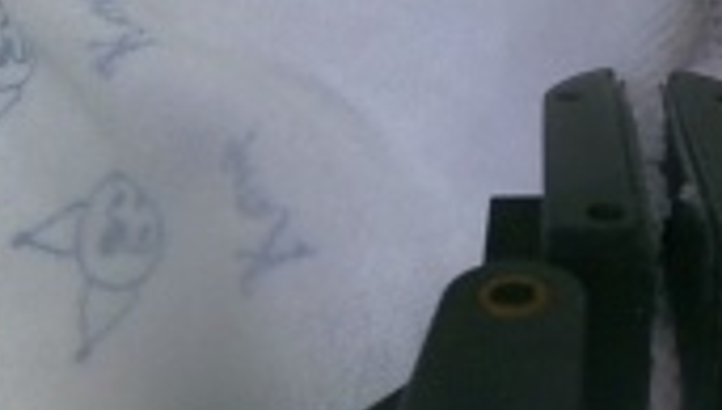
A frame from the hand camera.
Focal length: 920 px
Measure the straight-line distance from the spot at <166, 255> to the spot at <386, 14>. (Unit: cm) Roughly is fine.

5cm.

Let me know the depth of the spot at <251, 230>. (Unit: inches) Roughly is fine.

6in.

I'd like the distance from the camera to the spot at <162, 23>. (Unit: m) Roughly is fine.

0.18m.

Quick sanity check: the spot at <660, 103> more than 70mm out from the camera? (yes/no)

Yes.

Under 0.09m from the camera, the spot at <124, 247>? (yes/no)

No.

